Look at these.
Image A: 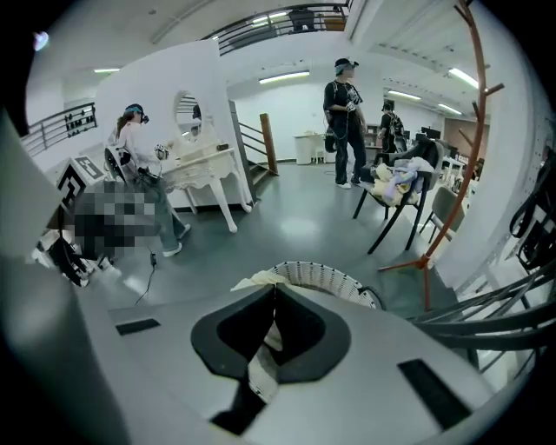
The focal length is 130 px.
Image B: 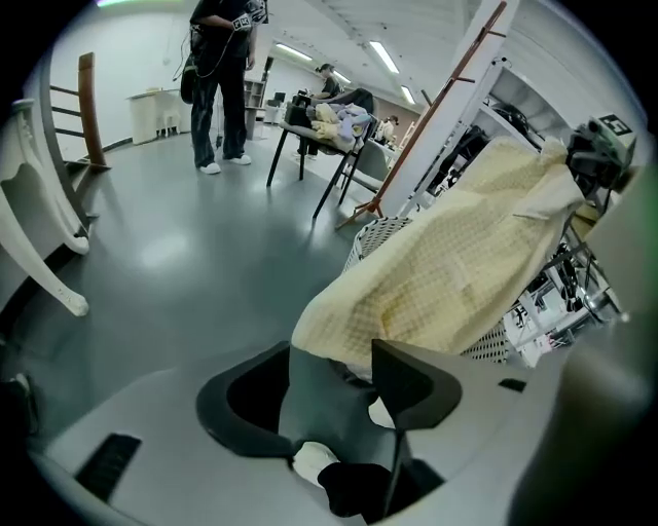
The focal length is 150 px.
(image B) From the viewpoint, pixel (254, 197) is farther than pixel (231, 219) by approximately 0.176 m.
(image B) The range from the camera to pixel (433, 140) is 0.726 m.
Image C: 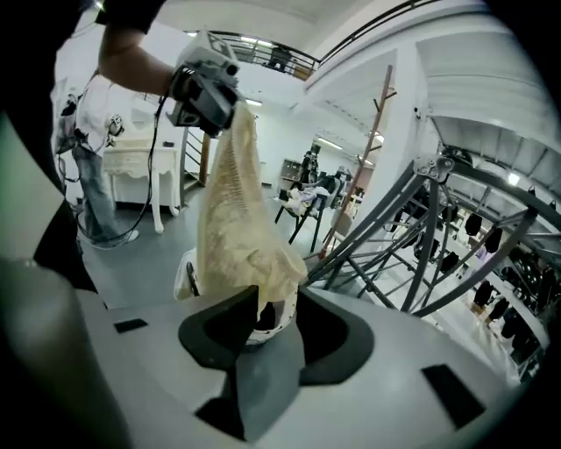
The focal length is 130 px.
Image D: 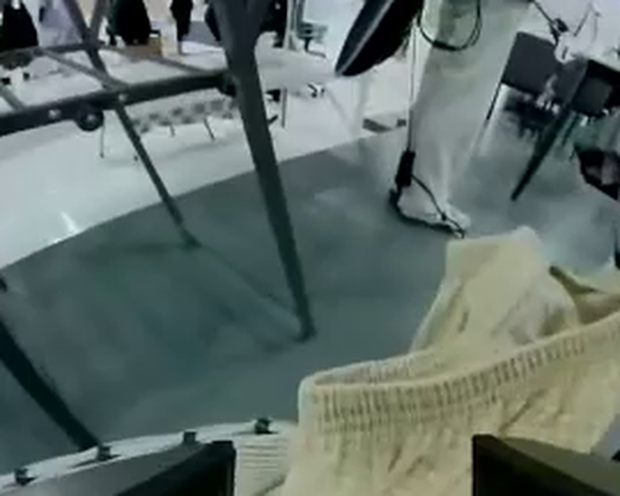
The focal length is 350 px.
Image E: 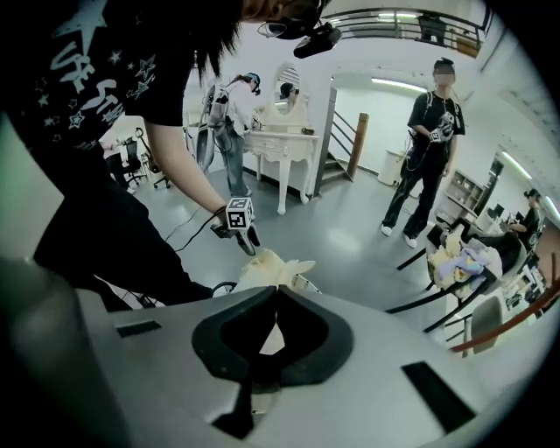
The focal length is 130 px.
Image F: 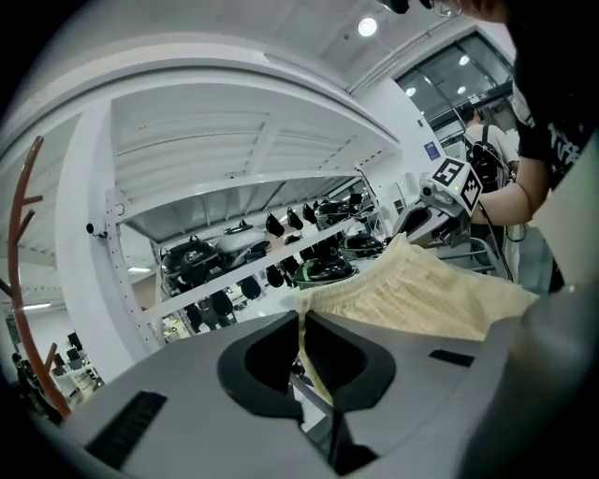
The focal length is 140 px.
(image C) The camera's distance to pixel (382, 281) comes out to 1.268 m.
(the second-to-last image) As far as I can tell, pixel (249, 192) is 1.787 m from the camera.
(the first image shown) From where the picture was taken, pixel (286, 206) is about 1.641 m away.
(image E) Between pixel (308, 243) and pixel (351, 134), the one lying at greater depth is pixel (351, 134).
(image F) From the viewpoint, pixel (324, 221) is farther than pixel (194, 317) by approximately 0.481 m.
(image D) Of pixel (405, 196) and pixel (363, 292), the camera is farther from pixel (405, 196).
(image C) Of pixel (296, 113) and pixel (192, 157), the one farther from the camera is pixel (296, 113).
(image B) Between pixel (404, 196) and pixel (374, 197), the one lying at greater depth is pixel (404, 196).
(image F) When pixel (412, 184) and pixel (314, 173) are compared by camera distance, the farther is pixel (412, 184).
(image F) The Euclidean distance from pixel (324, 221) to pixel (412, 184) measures 3.643 m.
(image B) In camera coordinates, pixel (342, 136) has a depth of 0.580 m.
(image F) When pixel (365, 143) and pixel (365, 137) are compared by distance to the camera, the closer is pixel (365, 137).
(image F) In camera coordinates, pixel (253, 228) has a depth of 0.809 m.
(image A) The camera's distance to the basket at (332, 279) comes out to 0.419 m.
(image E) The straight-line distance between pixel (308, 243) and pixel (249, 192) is 1.119 m.
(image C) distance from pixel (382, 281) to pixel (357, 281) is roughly 0.503 m
